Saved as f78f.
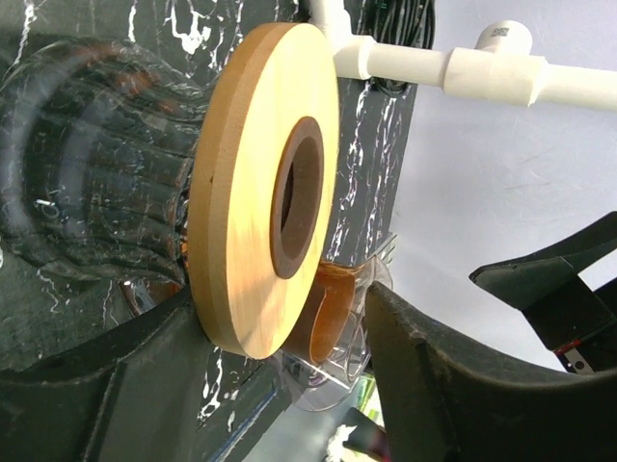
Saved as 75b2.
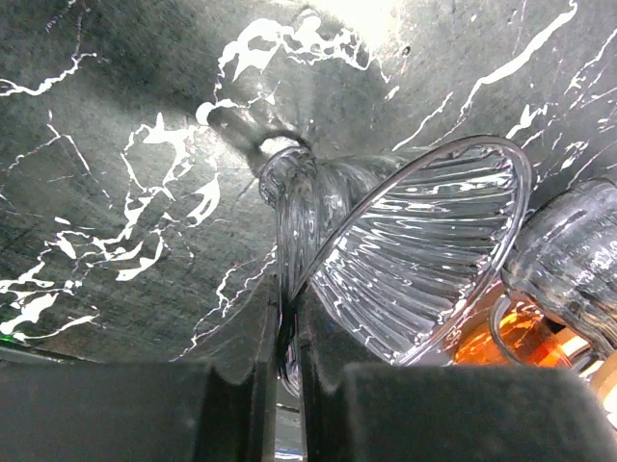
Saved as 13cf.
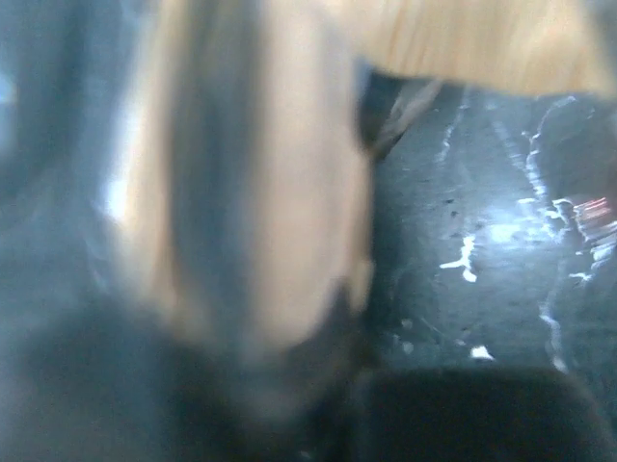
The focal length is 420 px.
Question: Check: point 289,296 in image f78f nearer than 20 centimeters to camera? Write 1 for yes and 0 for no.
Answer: 1

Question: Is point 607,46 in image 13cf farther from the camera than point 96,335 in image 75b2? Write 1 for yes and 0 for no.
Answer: 0

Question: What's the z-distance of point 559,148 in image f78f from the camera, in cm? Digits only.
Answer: 64.9

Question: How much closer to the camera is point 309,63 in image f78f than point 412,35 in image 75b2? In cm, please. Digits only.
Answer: 3.8

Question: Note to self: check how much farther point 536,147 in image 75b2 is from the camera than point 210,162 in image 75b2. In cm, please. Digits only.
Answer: 5.5

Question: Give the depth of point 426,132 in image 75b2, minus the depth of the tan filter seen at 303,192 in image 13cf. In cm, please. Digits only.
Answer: 6.9

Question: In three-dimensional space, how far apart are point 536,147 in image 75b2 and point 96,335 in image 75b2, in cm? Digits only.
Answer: 27.8

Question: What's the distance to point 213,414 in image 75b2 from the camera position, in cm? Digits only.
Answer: 4.2

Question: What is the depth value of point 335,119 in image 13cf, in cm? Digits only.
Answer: 13.7

